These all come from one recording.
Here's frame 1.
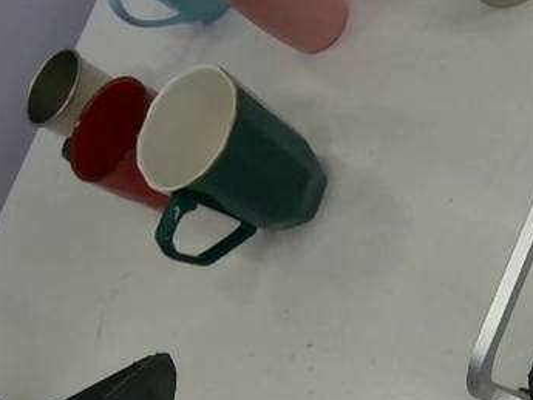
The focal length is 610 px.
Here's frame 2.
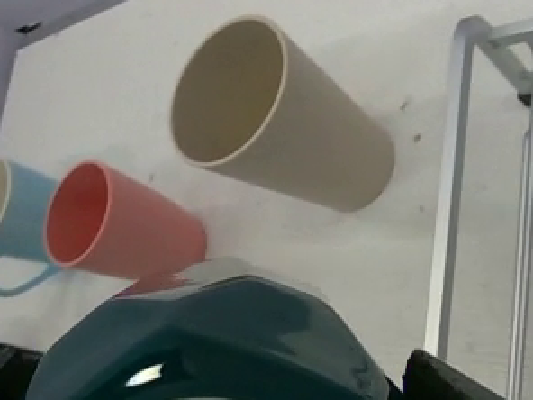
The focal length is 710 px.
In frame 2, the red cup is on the left.
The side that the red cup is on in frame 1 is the left.
